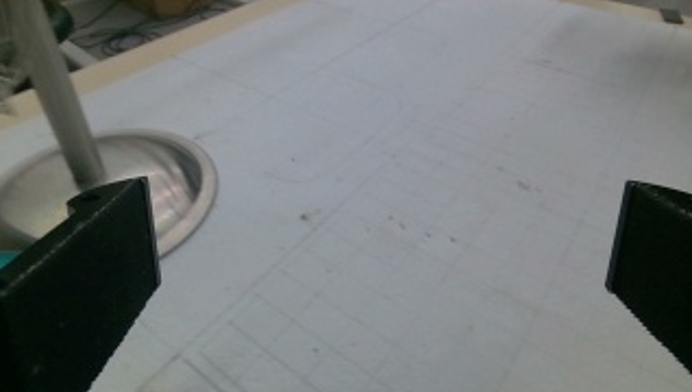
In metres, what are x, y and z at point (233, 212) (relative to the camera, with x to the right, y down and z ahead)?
(-0.069, 0.010, 0.291)

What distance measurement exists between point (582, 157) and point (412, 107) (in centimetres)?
13.2

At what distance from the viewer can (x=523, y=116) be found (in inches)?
15.00

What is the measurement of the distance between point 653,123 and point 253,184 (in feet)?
1.044

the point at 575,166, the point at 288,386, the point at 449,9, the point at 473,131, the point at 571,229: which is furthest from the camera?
the point at 449,9

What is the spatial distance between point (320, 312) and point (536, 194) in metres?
0.165

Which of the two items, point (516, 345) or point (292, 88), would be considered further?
point (292, 88)

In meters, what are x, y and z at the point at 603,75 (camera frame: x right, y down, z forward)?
(0.241, -0.113, 0.440)

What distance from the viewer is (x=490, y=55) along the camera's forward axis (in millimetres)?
465

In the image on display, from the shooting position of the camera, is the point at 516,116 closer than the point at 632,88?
Yes

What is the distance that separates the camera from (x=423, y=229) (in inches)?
11.19

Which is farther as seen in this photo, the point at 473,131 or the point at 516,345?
the point at 473,131

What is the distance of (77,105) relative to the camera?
256mm

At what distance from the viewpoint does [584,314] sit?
243mm

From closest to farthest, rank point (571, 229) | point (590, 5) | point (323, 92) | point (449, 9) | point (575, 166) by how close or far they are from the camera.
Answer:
point (571, 229) < point (575, 166) < point (323, 92) < point (449, 9) < point (590, 5)

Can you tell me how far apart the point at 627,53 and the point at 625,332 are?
0.354m

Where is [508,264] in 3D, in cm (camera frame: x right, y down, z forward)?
(9.0, 3.8, 26.6)

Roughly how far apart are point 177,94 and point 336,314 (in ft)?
0.835

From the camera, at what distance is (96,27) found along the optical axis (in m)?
2.062

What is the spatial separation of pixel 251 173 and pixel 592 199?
0.225 m

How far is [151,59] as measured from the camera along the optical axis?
0.445 m

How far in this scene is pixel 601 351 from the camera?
8.95 inches

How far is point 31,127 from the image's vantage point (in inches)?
13.96
